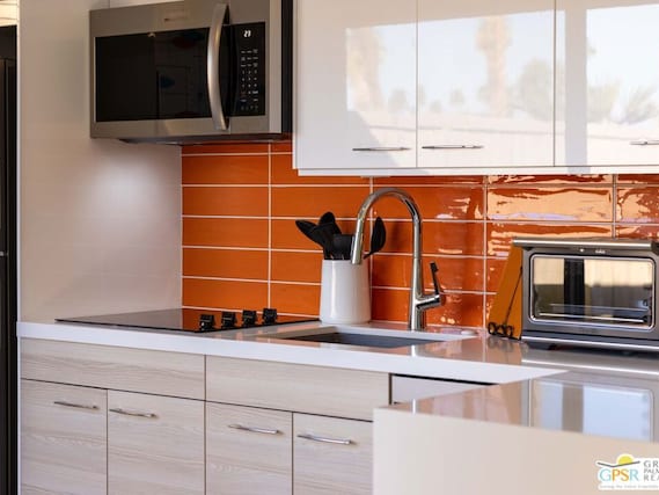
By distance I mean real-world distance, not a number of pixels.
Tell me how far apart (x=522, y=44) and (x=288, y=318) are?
4.01 ft

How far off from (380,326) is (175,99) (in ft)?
3.08

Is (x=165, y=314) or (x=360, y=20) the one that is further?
(x=165, y=314)

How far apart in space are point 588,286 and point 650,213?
0.43 m

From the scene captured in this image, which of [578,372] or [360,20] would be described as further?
[360,20]

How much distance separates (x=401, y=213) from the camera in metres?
3.73

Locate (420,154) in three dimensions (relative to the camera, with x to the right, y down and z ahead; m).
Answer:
(0.25, -0.25, 3.29)

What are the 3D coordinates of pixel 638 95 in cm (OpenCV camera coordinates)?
(74, -36, 291)

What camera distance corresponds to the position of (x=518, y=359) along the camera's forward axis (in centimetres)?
283

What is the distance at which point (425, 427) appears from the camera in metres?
1.86

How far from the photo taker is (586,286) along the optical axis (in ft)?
9.69

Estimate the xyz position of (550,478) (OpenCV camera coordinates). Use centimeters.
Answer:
(31, 33, 173)

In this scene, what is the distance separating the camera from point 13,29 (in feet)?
12.2

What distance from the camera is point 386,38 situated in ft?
10.9

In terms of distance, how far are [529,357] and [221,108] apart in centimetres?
126

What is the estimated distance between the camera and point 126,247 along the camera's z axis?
13.3 feet

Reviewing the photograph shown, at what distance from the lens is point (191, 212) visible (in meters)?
4.24

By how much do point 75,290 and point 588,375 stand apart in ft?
6.20

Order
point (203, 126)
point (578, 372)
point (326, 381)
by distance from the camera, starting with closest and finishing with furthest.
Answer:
point (578, 372), point (326, 381), point (203, 126)

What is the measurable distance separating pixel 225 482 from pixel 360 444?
0.47 metres

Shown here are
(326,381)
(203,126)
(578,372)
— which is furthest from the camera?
(203,126)

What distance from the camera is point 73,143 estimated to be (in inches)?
152
